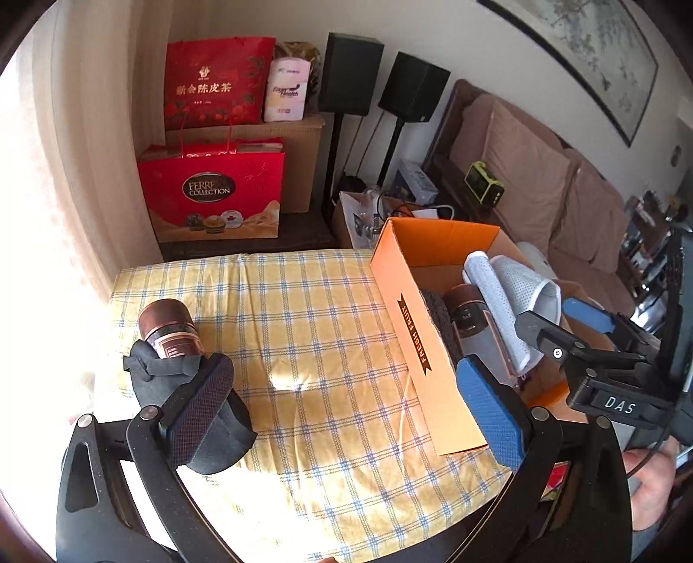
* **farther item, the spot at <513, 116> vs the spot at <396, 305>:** spot at <513, 116>
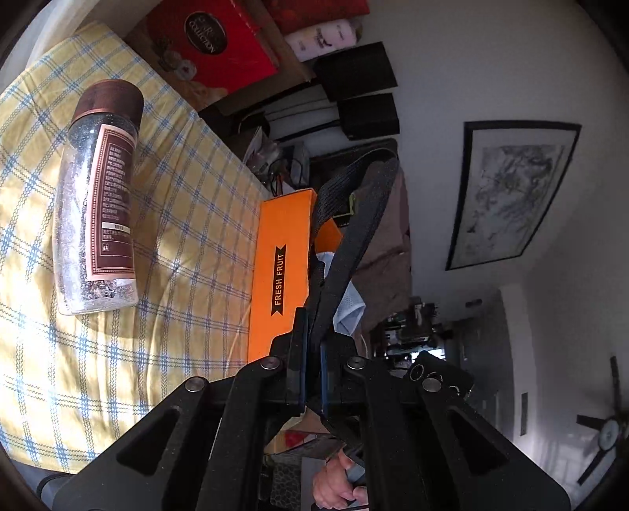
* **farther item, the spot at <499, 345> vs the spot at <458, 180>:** spot at <499, 345>
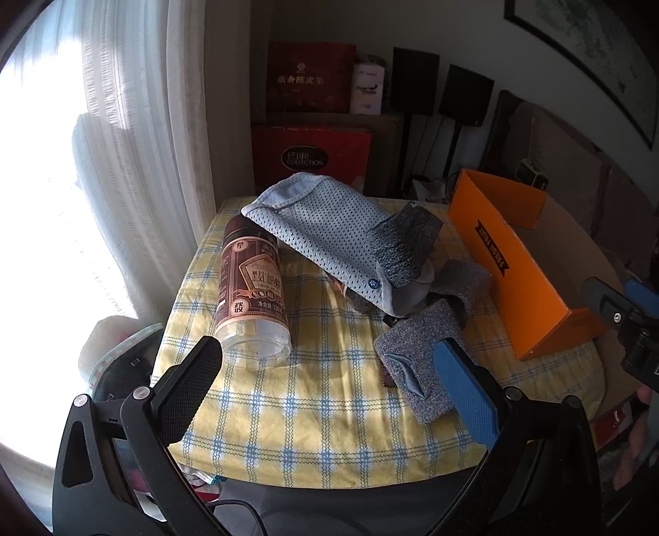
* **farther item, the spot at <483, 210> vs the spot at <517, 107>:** spot at <517, 107>
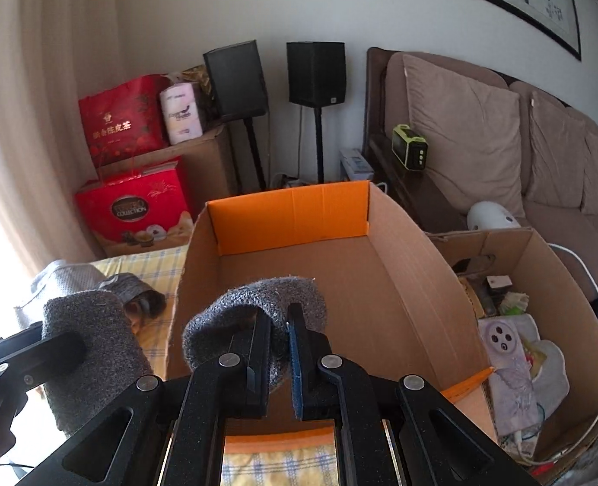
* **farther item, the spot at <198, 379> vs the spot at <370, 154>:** spot at <370, 154>
